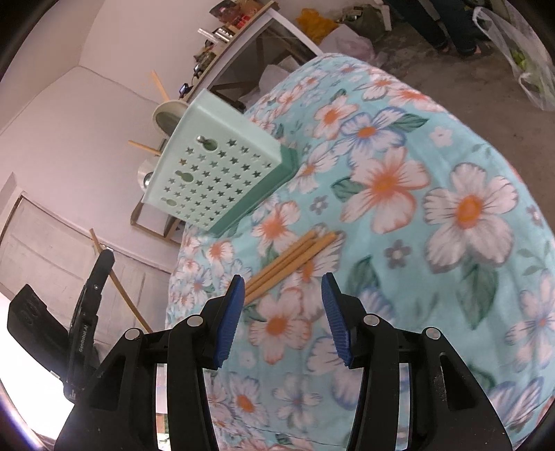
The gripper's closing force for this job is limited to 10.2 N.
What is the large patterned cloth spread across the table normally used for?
Covering a table
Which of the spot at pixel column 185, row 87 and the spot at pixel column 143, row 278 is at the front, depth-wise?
spot at pixel column 185, row 87
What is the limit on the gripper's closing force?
10.2 N
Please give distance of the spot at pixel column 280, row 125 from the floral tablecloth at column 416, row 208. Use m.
0.26
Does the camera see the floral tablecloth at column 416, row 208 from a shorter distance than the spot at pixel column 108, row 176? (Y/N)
Y
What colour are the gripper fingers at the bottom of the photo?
Black
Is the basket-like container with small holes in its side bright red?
No, it's pale green
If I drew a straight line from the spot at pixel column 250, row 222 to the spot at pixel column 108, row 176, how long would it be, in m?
1.85
